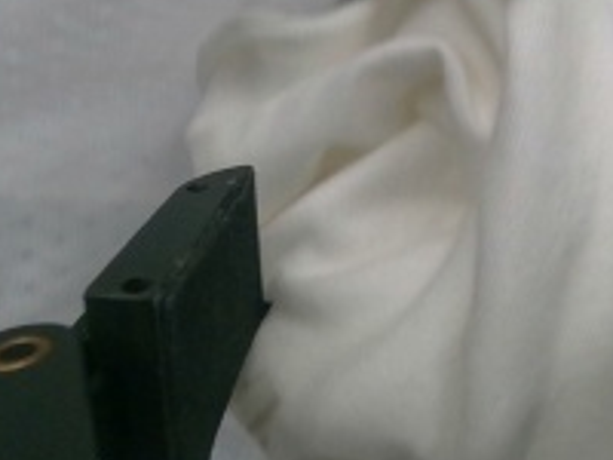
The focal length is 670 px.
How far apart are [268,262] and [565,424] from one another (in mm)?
47

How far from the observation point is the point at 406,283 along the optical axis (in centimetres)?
9.1

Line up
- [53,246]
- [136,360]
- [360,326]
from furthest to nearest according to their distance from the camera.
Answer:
1. [53,246]
2. [360,326]
3. [136,360]

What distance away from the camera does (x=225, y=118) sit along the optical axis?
4.88 inches

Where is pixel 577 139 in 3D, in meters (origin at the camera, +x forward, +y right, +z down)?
(0.084, 0.036, -0.012)

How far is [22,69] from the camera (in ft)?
0.65

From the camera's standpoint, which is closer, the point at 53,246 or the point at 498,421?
the point at 498,421

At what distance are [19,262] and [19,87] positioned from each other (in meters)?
0.06

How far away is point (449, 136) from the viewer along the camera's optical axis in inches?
3.78

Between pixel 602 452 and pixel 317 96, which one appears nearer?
pixel 602 452

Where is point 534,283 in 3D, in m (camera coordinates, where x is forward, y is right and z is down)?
(0.080, 0.028, 0.007)

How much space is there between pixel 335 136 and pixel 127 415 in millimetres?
53

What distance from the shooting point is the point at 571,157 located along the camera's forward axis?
84 millimetres

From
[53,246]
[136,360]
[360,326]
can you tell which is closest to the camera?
[136,360]

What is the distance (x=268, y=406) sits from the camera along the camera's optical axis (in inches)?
3.68

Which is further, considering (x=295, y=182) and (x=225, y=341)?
(x=295, y=182)

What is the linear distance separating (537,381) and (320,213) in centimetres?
3.9

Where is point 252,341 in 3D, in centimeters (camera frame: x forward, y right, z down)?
(9.6, -0.7, 1.5)

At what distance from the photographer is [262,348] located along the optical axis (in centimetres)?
9.7

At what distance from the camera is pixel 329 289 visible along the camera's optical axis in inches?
3.71

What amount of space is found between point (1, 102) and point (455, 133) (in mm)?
148

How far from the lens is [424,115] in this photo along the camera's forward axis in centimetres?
10.0

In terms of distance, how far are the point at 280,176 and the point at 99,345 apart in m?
0.05
